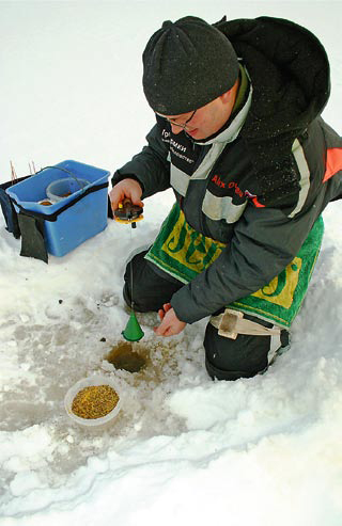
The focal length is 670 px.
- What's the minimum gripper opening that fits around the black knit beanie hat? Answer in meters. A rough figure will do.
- roughly 0.2 m
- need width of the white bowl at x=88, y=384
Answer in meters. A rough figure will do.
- roughly 0.2 m
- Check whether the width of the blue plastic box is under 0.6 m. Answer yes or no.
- yes
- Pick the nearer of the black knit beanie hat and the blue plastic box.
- the black knit beanie hat
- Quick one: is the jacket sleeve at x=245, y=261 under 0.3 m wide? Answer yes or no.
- yes
